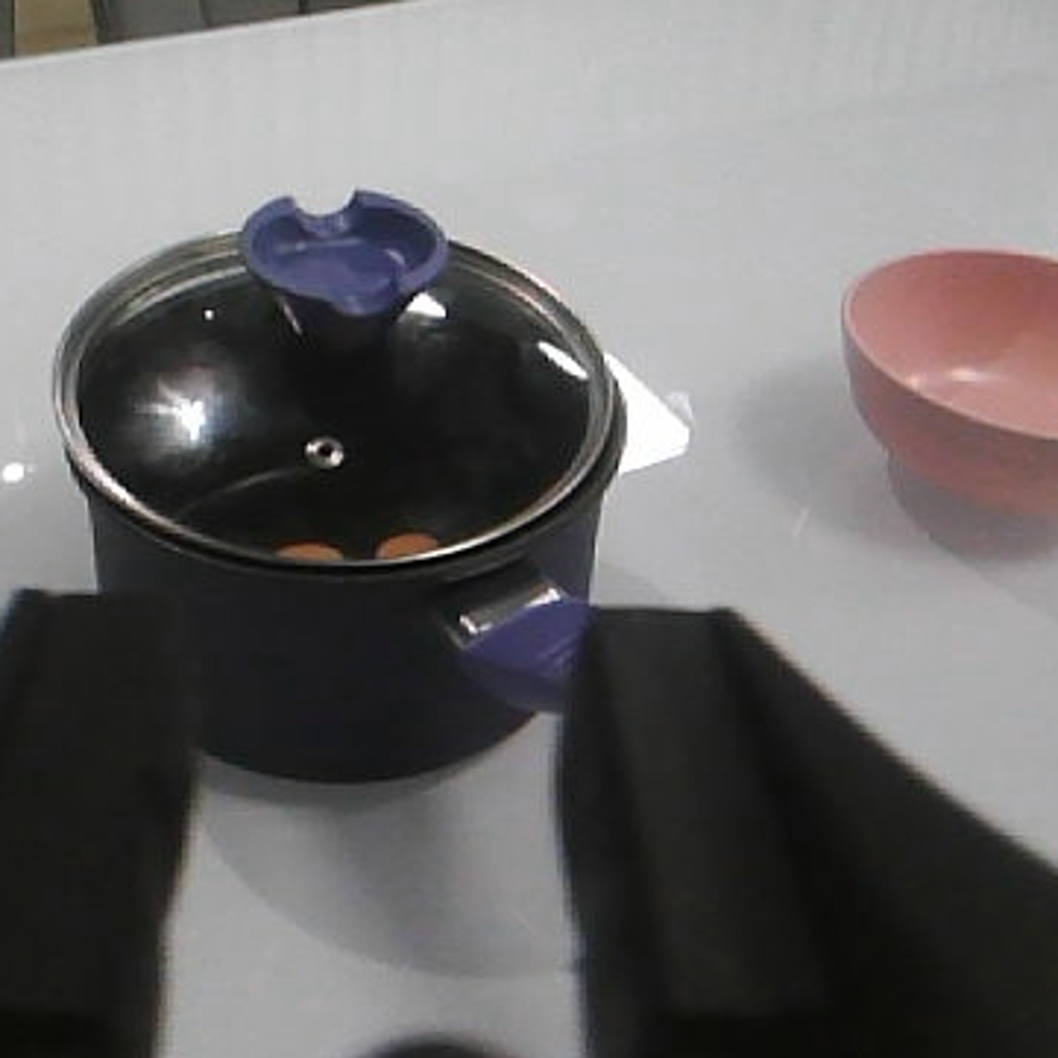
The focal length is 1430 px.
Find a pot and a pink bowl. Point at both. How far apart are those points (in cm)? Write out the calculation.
Pot: at (341, 426), depth ≈ 40.5 cm
Pink bowl: at (1030, 382), depth ≈ 57.6 cm
Difference in the image plane ≈ 26.8 cm
Depth difference = 57.6 - 40.5 = 17.1 cm
Straight-line distance = √(difference in the image plane² + depth difference²) = √(26.8² + 17.1²) = 31.8 cm
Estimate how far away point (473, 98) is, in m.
0.87
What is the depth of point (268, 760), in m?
0.41
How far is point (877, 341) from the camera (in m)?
0.57
